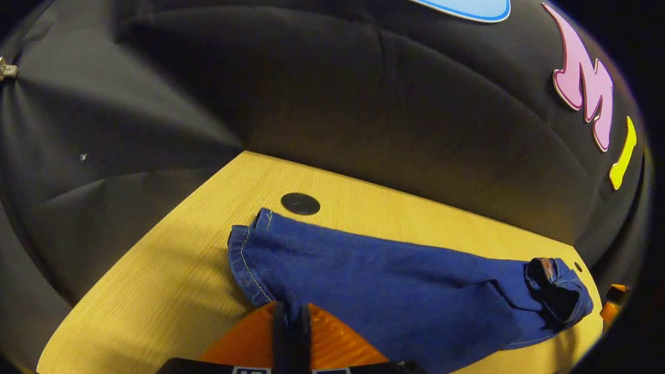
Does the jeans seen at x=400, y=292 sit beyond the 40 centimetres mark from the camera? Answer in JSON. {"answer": false}
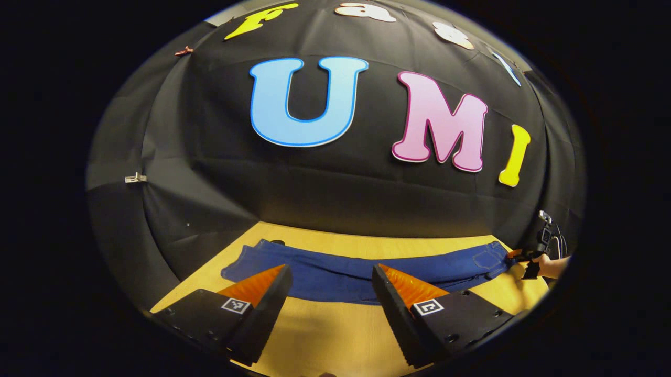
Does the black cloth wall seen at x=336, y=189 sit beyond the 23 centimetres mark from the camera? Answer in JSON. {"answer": true}
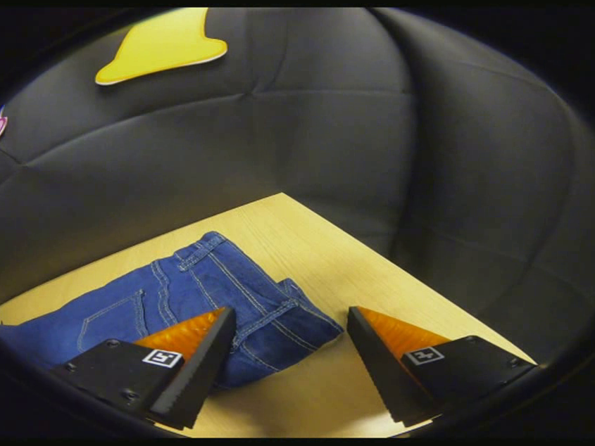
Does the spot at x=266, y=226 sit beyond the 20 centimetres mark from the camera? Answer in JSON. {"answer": true}
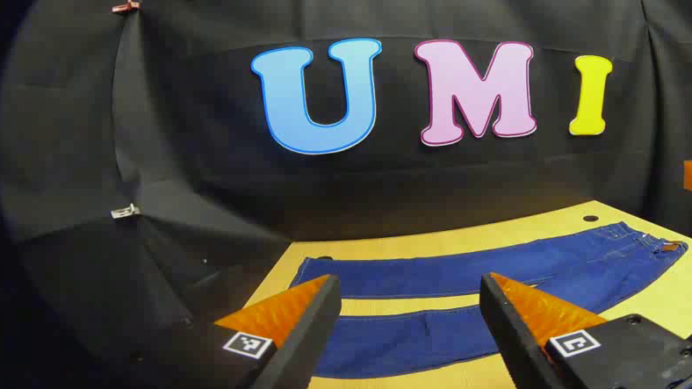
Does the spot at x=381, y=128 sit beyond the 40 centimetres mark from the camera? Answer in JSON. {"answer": true}
